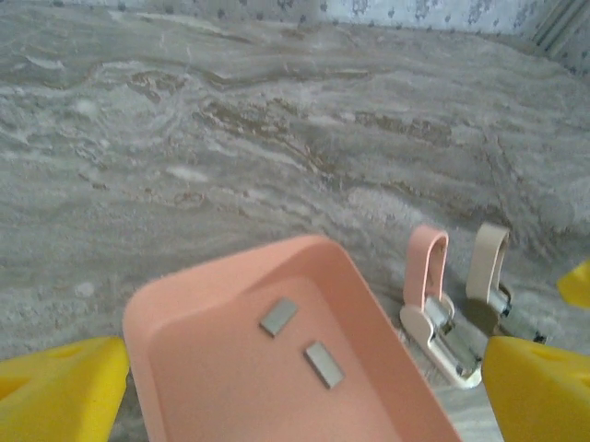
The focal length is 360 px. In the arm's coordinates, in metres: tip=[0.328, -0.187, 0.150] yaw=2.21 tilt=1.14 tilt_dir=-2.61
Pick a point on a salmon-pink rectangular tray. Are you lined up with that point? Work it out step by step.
Salmon-pink rectangular tray: pixel (204, 277)
Where the gripper would land if lowered vertically: (245, 436)
Offset right in the image ≈ -0.034 m
Offset up in the image ≈ 0.073 m
Image right, in the arm's axes = (cos(yaw), sin(yaw)) = (cos(2.21), sin(2.21)) = (-0.597, 0.803)
Image up, in the arm's axes = (-sin(yaw), cos(yaw)) = (-0.803, -0.597)
Move = offset right * image right + offset up * image up = -0.034 * (-0.597, 0.803) + 0.073 * (-0.803, -0.597) = (-0.038, -0.071) m
Goal = tip + move = (0.328, -0.187) + (-0.038, -0.071) = (0.290, -0.258) m
Length of the move = sqrt((-0.038)^2 + (-0.071)^2) = 0.081 m
Lined up (within 0.02 m)? 0.081 >= 0.02, so no
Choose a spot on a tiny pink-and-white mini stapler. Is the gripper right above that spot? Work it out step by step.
Tiny pink-and-white mini stapler: pixel (433, 308)
Where the gripper would land if lowered vertically: (245, 436)
Offset right in the image ≈ 0.118 m
Offset up in the image ≈ 0.079 m
Image right, in the arm's axes = (cos(yaw), sin(yaw)) = (cos(2.21), sin(2.21)) = (-0.597, 0.803)
Image up, in the arm's axes = (-sin(yaw), cos(yaw)) = (-0.803, -0.597)
Move = offset right * image right + offset up * image up = 0.118 * (-0.597, 0.803) + 0.079 * (-0.803, -0.597) = (-0.134, 0.048) m
Goal = tip + move = (0.328, -0.187) + (-0.134, 0.048) = (0.194, -0.139) m
Length of the move = sqrt((-0.134)^2 + 0.048^2) = 0.142 m
Lined up (within 0.02 m)? 0.142 >= 0.02, so no
